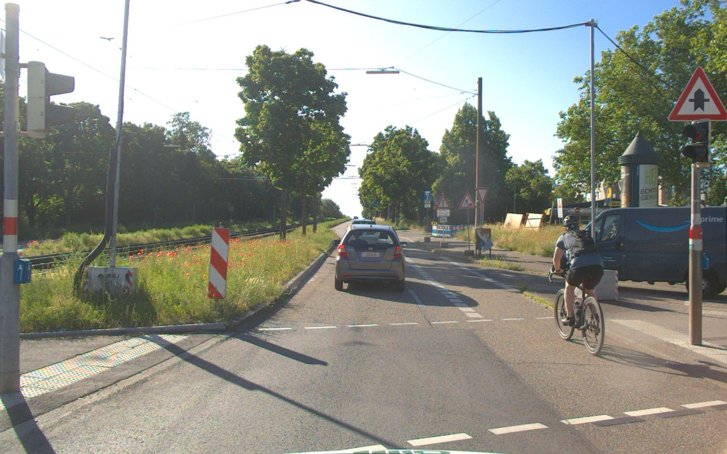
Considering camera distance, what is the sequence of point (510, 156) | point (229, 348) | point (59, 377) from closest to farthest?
1. point (59, 377)
2. point (229, 348)
3. point (510, 156)

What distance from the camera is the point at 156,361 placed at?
6.85 meters

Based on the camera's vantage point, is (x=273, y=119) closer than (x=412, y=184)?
Yes

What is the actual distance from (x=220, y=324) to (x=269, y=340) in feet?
2.94

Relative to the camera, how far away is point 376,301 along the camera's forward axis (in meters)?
12.6

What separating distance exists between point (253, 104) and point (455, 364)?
22250mm

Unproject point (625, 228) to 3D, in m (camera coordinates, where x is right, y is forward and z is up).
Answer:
(6.83, 16.30, -0.13)

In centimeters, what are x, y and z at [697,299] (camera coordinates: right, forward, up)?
(788, 1468, -174)

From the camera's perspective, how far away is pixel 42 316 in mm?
7795

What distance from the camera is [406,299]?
1306 cm

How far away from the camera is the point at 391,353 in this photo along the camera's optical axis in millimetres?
7584

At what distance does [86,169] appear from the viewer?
5694cm

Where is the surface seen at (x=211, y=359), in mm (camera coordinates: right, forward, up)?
(-1809, 7011, -1488)

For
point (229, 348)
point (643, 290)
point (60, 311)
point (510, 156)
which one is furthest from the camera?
point (510, 156)

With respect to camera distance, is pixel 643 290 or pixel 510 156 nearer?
pixel 643 290

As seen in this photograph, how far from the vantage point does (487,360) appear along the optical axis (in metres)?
7.28

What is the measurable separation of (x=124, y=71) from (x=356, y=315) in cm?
550

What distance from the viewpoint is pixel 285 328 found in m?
9.11

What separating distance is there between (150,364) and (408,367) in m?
2.83

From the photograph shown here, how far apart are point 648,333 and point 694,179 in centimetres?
3944

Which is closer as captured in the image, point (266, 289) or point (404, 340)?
point (404, 340)

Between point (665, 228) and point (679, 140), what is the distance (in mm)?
34239

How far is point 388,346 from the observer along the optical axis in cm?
806
